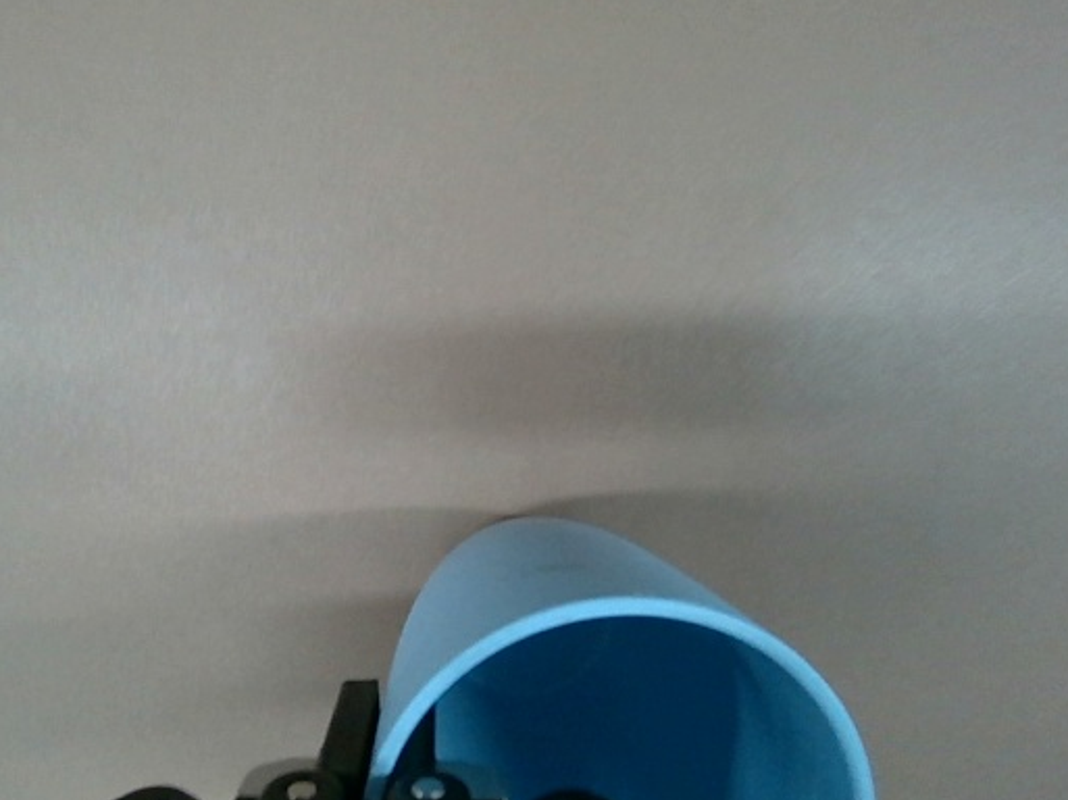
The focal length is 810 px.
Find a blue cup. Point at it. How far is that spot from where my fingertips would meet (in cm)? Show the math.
Where the fingertips would meet: pixel (384, 762), depth ≈ 16.4 cm
Blue cup: pixel (575, 665), depth ≈ 22.6 cm
Ahead = object depth - fingertip depth = 22.6 - 16.4 = 6.2 cm
Right of the fingertips ≈ 5.0 cm
Down from the fingertips ≈ -0.4 cm
Total distance = √(ahead² + right² + down²) = √(6.2² + 5.0² + (-0.4)²) = 8.0 cm
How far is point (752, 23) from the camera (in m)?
0.21
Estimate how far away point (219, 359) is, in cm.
21.5
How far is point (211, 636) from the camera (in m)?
0.22
